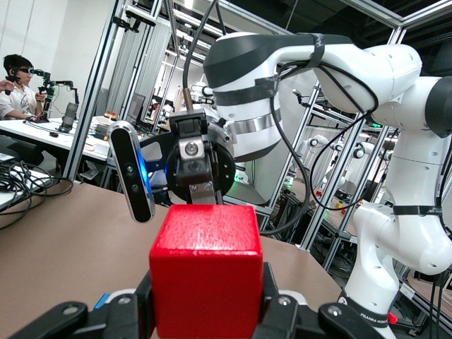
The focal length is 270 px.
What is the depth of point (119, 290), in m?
0.672
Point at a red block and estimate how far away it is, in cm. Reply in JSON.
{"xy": [206, 253], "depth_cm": 12.2}
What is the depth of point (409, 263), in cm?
63.0
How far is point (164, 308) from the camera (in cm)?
12.8
